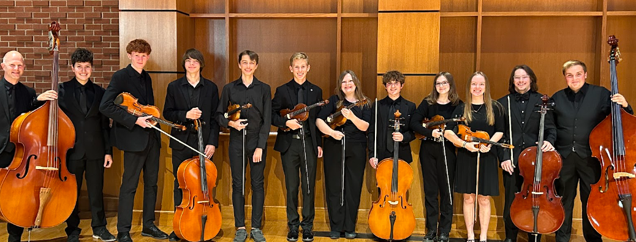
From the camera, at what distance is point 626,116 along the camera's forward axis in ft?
10.4

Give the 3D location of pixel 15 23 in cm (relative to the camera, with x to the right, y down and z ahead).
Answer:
(-272, -88, 482)

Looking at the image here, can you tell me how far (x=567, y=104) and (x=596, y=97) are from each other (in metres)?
0.18

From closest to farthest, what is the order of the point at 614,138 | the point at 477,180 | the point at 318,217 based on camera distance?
1. the point at 614,138
2. the point at 477,180
3. the point at 318,217

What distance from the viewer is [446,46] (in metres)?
4.47

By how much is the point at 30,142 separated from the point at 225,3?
79.1 inches

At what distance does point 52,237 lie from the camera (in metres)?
3.94

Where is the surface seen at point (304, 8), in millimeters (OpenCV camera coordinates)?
(-119, -966, 4618)

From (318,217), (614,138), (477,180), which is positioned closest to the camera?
(614,138)

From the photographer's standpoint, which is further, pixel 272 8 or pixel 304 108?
pixel 272 8

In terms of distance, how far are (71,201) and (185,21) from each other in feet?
5.88

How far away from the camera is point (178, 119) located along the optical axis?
12.3ft

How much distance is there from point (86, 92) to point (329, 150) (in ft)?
5.74

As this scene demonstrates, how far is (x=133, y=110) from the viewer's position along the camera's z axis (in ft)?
11.7

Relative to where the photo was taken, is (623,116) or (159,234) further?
(159,234)

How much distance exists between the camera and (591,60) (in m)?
4.33

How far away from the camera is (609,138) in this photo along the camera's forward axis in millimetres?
3196

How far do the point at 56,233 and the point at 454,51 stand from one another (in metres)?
3.44

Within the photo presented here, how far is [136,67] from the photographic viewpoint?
379 cm

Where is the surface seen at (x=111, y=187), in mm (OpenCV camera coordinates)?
(-1831, 587, 4786)

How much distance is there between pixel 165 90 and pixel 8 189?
1.48 m

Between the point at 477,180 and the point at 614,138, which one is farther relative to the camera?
the point at 477,180

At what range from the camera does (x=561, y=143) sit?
11.8ft
